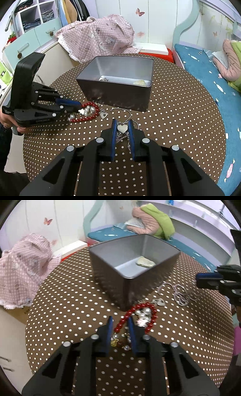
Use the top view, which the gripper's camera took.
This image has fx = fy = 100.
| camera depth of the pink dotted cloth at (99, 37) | 69.1 cm |
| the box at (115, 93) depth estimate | 16.7 cm |
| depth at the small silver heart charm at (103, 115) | 19.2 cm |
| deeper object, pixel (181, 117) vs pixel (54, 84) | Pixel (54, 84) |
